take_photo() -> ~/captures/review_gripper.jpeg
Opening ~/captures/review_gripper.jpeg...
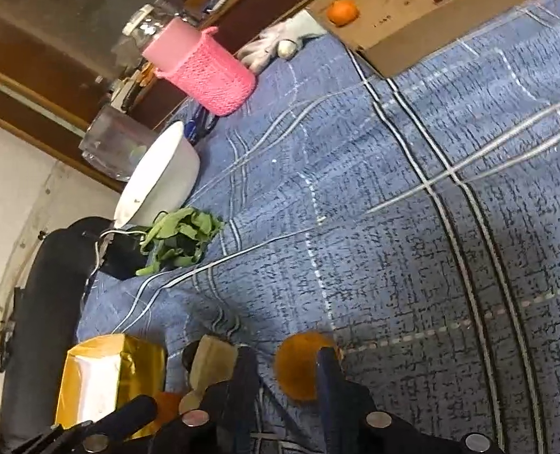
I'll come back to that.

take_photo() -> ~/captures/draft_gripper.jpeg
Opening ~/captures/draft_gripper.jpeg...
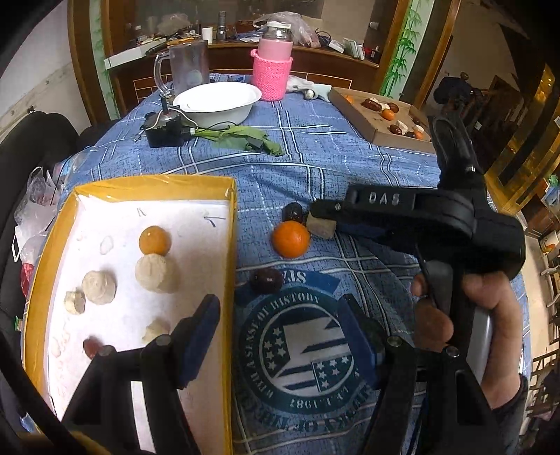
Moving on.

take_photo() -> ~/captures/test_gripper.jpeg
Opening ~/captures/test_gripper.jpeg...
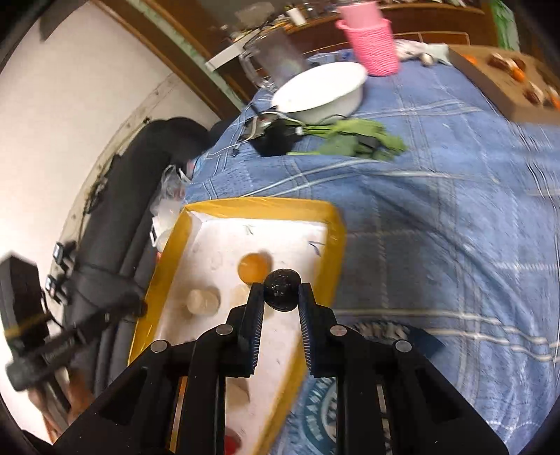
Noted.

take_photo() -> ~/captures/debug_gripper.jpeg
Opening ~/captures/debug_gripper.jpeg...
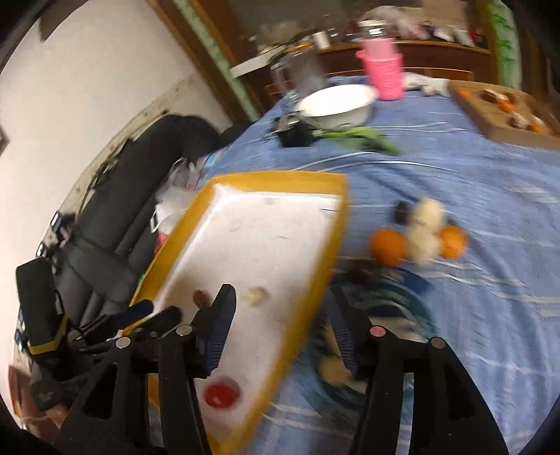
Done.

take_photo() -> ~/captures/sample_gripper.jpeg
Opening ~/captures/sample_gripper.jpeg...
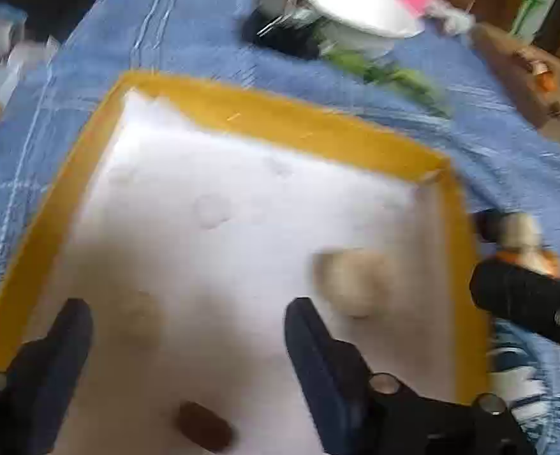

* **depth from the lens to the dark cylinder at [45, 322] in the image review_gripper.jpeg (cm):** 89.8
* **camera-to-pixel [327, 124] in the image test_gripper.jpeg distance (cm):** 25.0
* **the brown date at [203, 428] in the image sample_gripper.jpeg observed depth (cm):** 15.1
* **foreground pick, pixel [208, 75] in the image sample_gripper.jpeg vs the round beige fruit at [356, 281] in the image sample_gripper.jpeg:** round beige fruit at [356, 281] in the image sample_gripper.jpeg
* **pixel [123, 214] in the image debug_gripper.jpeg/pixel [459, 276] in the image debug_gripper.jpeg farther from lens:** pixel [123, 214] in the image debug_gripper.jpeg
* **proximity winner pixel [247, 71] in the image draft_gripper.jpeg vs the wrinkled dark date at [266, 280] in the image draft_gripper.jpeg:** wrinkled dark date at [266, 280] in the image draft_gripper.jpeg
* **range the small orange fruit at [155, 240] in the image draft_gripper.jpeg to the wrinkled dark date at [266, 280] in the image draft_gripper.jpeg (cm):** 11.0
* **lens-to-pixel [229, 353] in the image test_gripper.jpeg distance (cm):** 6.7
